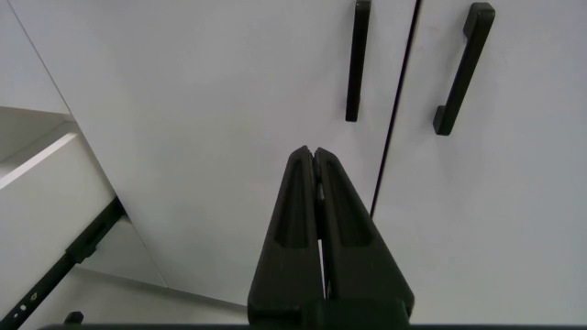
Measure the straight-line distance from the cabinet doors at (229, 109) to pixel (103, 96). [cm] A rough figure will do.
15 cm.
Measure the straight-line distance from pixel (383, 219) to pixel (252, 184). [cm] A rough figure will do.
18 cm.
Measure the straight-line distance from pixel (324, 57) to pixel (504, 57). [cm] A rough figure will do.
15 cm.
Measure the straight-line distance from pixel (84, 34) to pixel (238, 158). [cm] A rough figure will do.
20 cm.
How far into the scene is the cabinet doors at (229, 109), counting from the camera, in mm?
321 mm.
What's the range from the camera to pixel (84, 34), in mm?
291 mm.
